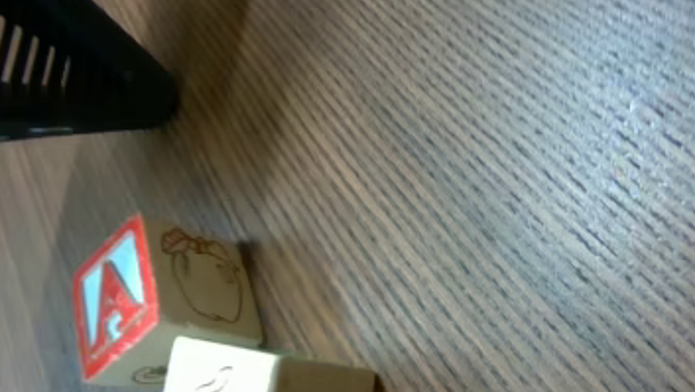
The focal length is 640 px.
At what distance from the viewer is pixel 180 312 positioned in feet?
0.44

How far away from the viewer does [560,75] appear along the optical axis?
0.395 ft

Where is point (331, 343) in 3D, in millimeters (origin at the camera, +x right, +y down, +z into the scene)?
(-3, 32, 137)

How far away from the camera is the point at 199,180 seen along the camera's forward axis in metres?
0.18

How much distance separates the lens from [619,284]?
10.3 centimetres

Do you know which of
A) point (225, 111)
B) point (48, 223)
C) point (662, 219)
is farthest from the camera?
point (48, 223)

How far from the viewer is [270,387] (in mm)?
104

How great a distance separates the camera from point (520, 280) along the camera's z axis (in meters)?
0.11

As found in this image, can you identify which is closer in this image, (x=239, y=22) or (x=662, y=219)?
(x=662, y=219)

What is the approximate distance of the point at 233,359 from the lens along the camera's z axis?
0.11 meters

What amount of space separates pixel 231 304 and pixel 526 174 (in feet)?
0.24

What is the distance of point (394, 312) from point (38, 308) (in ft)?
0.51

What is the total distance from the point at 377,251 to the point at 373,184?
0.02 meters

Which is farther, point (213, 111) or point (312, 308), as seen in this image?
point (213, 111)

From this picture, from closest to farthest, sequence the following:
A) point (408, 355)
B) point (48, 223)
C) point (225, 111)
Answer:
point (408, 355)
point (225, 111)
point (48, 223)

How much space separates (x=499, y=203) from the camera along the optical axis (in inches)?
4.76

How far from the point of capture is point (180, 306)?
13.5cm

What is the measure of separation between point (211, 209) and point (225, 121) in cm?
2.6

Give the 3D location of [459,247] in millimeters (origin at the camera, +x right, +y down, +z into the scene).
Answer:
(22, 10, 123)

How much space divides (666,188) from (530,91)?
3.3 cm

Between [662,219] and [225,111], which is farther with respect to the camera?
[225,111]

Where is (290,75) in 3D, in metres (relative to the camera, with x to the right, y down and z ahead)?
(-0.015, -0.031, 0.171)

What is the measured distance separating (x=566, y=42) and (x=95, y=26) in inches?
4.98
